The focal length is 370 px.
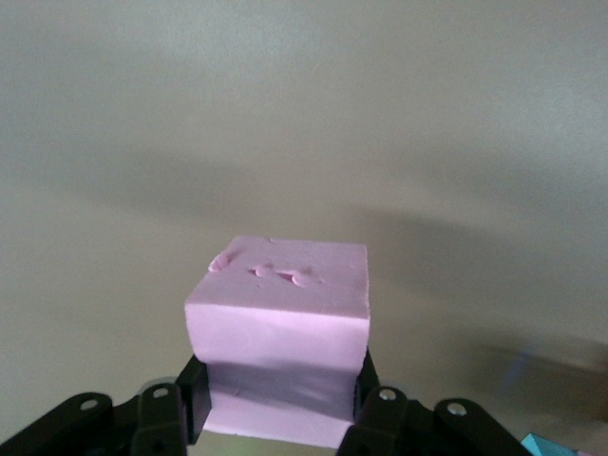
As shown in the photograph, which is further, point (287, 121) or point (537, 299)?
point (537, 299)

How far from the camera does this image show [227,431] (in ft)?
0.473

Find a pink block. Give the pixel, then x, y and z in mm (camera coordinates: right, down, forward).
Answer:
[280,309], at (-8, 25, 119)

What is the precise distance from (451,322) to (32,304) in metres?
0.499

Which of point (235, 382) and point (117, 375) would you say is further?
point (117, 375)

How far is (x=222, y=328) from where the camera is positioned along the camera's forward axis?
0.408 ft

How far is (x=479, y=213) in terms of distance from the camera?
1.115ft

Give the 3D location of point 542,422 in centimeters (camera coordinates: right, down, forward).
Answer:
(26.5, 21.4, 41.1)

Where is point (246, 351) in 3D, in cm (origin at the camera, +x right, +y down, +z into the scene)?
(-2.1, 4.1, 12.7)

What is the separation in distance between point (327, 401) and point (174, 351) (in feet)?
1.223

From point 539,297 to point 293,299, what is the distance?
1.103 feet

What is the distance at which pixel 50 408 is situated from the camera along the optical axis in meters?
0.519

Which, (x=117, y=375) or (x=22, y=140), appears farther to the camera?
(x=117, y=375)

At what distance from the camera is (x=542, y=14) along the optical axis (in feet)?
0.919

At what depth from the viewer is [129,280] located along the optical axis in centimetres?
42.3

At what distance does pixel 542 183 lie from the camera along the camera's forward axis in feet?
1.059

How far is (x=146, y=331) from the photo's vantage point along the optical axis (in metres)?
0.445

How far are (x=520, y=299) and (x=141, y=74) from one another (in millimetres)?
424
